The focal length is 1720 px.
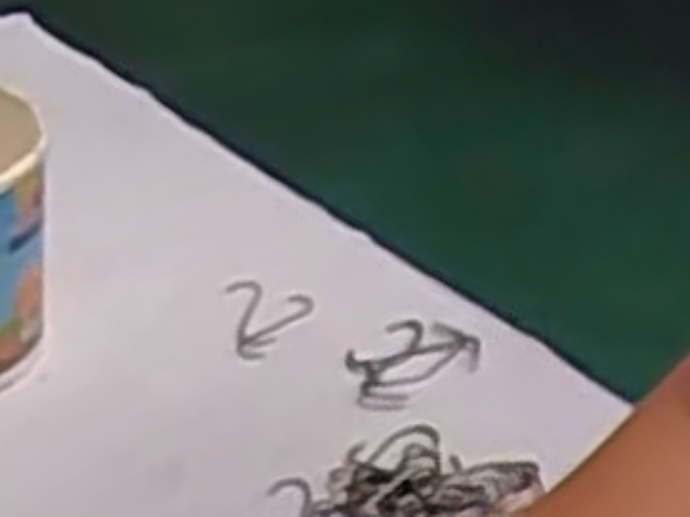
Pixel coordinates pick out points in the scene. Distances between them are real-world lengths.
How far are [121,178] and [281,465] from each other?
224mm

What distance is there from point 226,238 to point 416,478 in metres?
0.160

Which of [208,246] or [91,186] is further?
[91,186]

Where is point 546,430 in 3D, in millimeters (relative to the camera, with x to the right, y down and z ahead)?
(60, 51, 507)

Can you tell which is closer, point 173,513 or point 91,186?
point 173,513

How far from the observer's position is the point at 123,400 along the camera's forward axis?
1.729 ft

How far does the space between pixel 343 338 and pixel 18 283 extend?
10.7cm

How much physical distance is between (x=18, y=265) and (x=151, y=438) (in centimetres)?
6.6

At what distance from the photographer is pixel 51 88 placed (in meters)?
0.741

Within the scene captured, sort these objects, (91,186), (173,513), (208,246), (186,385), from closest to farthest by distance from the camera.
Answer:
1. (173,513)
2. (186,385)
3. (208,246)
4. (91,186)

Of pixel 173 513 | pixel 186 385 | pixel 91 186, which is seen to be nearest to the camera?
pixel 173 513

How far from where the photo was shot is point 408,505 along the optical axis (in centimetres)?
48.1

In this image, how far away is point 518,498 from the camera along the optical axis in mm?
486

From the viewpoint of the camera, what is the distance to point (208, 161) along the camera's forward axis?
71.3 cm

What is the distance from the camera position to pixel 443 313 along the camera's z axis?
564 millimetres

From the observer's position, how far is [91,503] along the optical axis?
18.95 inches

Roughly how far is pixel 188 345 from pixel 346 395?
0.058 meters

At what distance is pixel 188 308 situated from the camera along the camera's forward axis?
574mm

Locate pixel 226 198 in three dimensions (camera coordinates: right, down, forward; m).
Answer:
(-0.046, -0.023, 0.673)

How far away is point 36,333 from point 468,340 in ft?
0.450

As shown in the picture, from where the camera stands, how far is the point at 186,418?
20.53 inches

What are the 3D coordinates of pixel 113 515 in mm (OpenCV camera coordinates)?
(-65, 72, 477)

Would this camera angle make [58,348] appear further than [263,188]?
No
